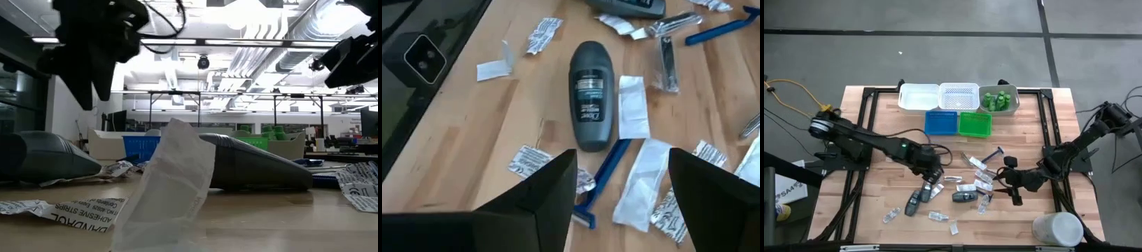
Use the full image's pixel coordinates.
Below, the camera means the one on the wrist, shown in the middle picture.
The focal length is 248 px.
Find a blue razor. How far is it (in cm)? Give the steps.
Pixel: (606, 172)
Opposite edges: (582, 223), (616, 140)
Size in pixels = √((616 − 582)² + (223 − 140)²) = 90 px
Real size ≈ 7.8 cm
Distance = focal length × real size ÷ size in pixels = 248 × 7.8 ÷ 90 = 21.5 cm
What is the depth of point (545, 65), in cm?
30.3
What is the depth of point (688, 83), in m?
0.27
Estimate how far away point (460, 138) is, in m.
0.25
